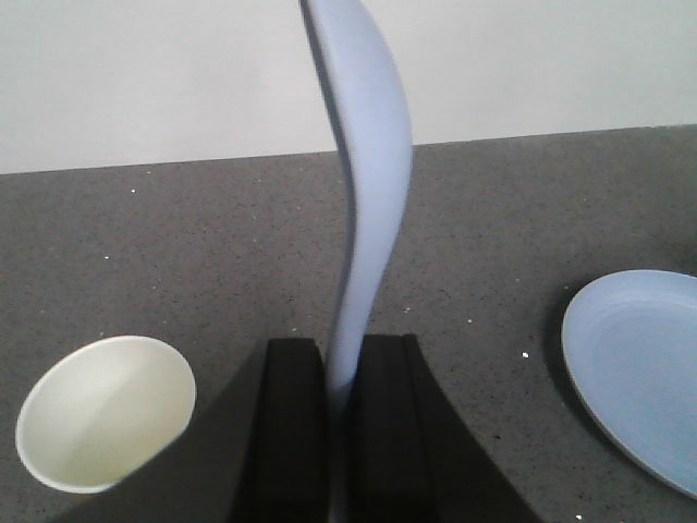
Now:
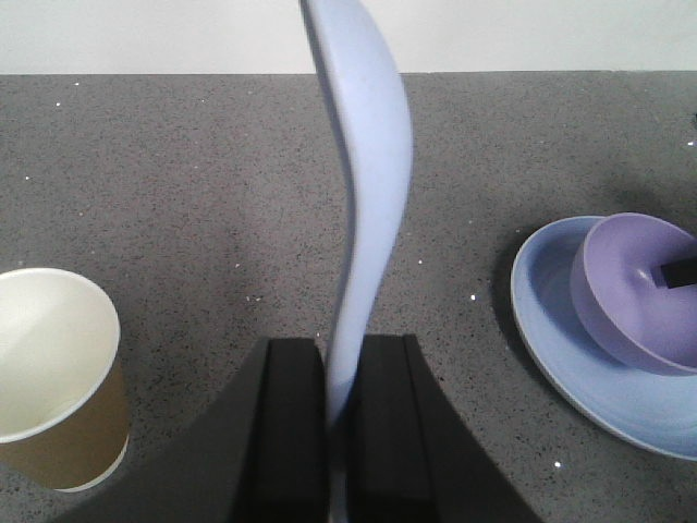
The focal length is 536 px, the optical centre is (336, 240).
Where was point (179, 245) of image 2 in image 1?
[240, 312]
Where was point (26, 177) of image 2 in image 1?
[106, 256]
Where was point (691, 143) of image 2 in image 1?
out of view
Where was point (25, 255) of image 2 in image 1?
[105, 327]
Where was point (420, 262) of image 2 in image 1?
[470, 320]
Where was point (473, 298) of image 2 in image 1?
[525, 355]
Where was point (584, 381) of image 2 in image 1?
[645, 437]
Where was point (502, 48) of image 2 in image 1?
[537, 113]
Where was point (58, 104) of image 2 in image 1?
[133, 190]
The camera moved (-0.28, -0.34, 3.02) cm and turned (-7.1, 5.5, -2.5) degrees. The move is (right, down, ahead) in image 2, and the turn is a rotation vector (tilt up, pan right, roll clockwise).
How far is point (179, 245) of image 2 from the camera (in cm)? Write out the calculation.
Match in image 1: (240, 312)
Lens distortion: small
Corrected for the turn = (240, 312) rotated by (7.1, -5.5, 2.5) degrees = (185, 241)
Disparity in x = 185 − 179 = 6 px, too small to triangulate
Depth ≈ 45.8 cm
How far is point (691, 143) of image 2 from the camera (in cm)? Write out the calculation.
Match in image 1: out of view, so can't triangulate
Depth ≈ 66.4 cm
